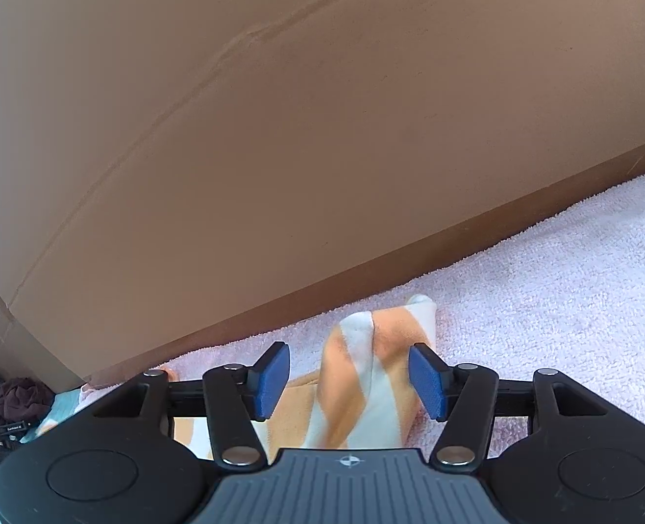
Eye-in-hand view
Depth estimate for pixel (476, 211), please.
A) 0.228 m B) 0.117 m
A

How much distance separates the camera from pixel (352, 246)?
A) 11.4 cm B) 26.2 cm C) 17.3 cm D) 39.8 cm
B

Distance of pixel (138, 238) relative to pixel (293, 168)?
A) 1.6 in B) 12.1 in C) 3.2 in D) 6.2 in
D

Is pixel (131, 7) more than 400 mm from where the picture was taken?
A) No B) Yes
A

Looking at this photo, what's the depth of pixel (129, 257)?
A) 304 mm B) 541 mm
A

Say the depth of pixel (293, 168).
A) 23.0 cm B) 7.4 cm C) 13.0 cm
A

